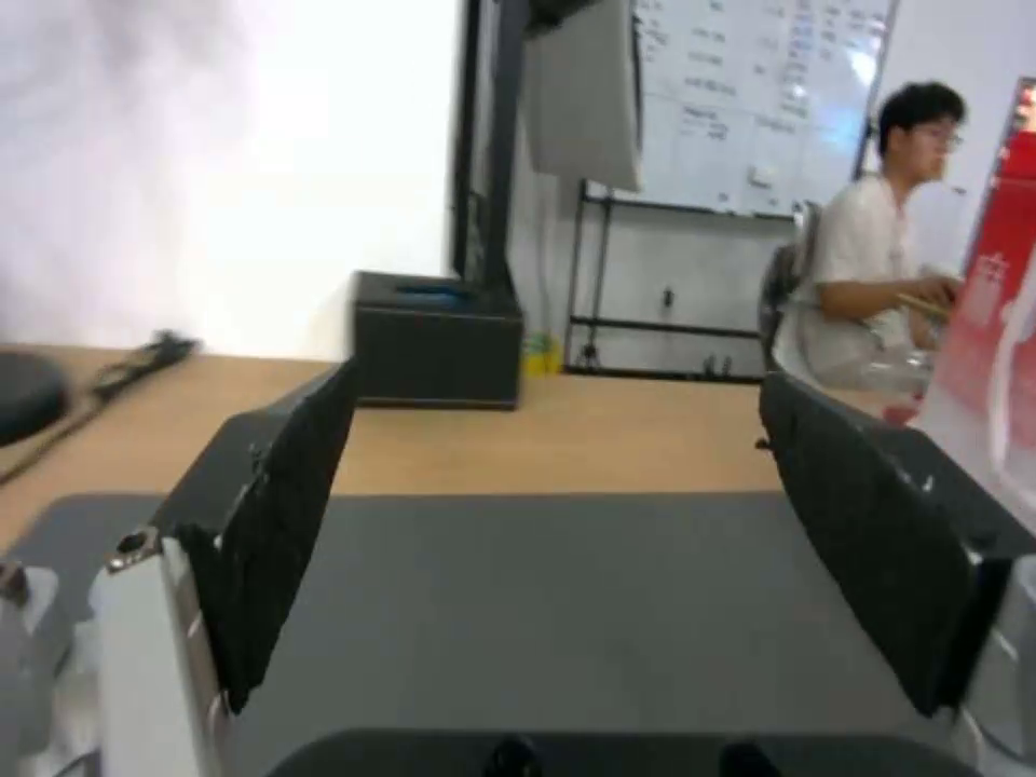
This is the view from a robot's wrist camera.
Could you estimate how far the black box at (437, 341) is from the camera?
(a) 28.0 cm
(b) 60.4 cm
b

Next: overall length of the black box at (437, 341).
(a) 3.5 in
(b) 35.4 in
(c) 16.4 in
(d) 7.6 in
d

